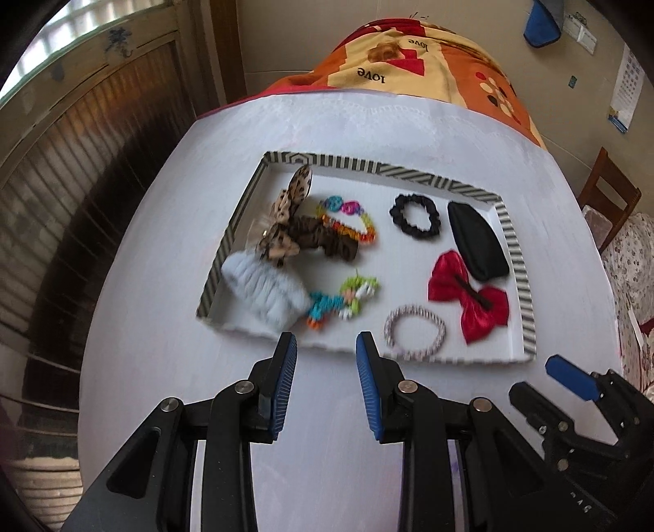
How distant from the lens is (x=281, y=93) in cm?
33.6

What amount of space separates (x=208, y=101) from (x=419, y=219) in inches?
25.15

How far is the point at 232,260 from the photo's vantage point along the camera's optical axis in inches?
8.16

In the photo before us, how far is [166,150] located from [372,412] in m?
0.608

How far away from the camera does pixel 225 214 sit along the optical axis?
0.282 metres

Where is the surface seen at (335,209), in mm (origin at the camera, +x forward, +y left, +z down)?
(287, -10, -75)

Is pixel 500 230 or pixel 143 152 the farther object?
pixel 143 152

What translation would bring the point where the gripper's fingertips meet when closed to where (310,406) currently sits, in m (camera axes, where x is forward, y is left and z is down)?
(0.063, 0.014, 0.078)

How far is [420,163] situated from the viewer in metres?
0.325

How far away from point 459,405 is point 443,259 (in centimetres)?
20.7

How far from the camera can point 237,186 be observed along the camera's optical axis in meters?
0.304

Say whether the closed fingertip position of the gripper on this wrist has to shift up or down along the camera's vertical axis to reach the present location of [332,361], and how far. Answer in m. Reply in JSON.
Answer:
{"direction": "down", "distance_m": 0.042}

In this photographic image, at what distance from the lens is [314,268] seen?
0.253 metres

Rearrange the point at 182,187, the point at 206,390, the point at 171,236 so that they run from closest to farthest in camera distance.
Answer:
the point at 206,390 → the point at 171,236 → the point at 182,187

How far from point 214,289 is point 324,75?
417 millimetres

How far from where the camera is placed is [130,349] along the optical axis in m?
0.201

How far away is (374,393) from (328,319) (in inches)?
6.00

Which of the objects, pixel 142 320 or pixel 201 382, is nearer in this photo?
pixel 201 382

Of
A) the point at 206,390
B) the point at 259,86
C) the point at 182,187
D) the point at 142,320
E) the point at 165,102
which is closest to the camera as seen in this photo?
the point at 206,390

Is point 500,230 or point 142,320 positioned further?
point 500,230

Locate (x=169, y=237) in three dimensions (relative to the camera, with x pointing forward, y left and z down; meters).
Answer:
(0.265, 0.196, -0.046)

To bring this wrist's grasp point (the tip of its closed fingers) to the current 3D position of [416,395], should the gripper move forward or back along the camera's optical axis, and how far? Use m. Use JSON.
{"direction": "back", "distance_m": 0.059}

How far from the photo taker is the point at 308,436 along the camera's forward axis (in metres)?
0.181

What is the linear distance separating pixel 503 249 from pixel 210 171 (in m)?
0.419

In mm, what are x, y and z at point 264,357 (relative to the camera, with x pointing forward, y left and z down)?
(211, 56, 74)

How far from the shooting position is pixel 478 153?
1.079 feet

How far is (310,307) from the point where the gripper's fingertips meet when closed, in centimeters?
8.4
